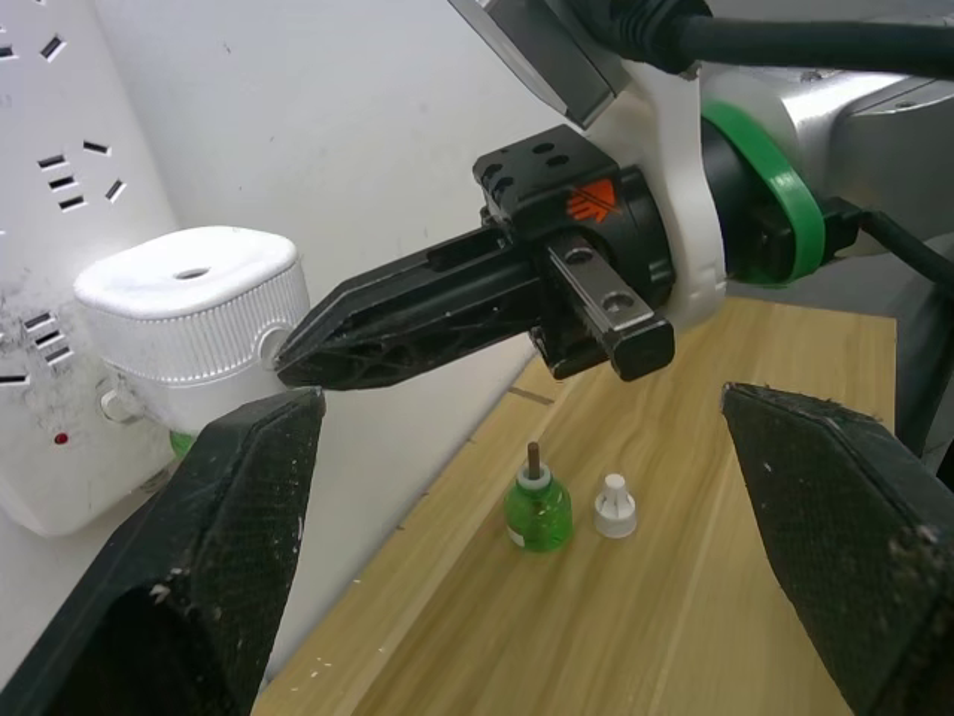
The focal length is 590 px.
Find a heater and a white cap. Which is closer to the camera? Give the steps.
Heater: pixel (187, 321), depth ≈ 15.3 cm
White cap: pixel (614, 506), depth ≈ 38.7 cm
Compare the depths: 15.3 < 38.7
Answer: heater
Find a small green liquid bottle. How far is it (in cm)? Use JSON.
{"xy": [537, 512], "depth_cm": 38.5}
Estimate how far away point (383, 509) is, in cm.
43.6
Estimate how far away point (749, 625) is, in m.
0.326
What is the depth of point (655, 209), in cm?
14.4
